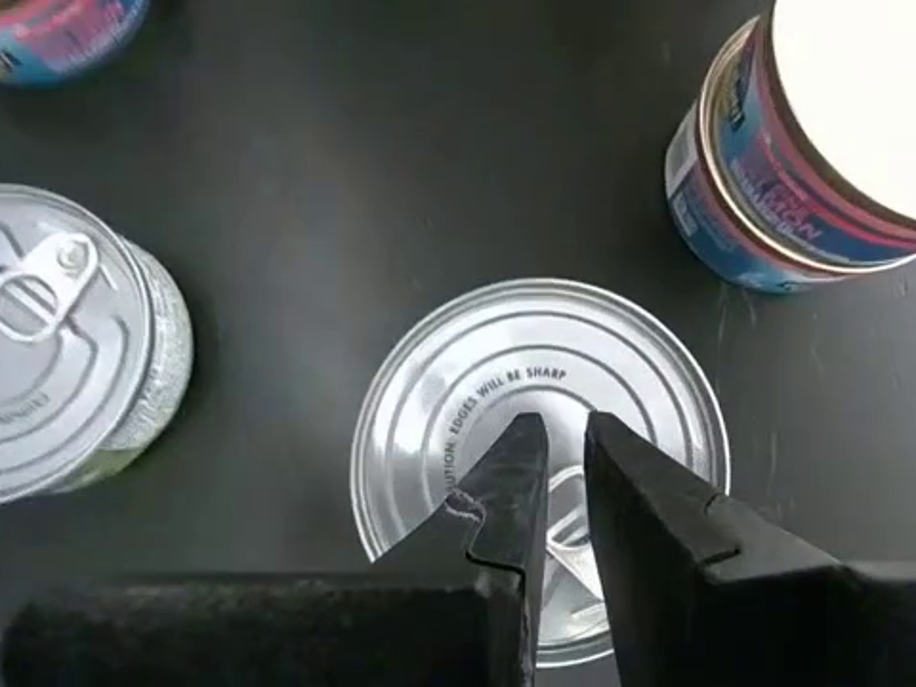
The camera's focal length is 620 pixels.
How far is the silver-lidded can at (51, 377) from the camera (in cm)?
17.4
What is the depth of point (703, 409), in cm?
14.7
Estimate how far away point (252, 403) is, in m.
0.20
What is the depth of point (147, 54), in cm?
21.5
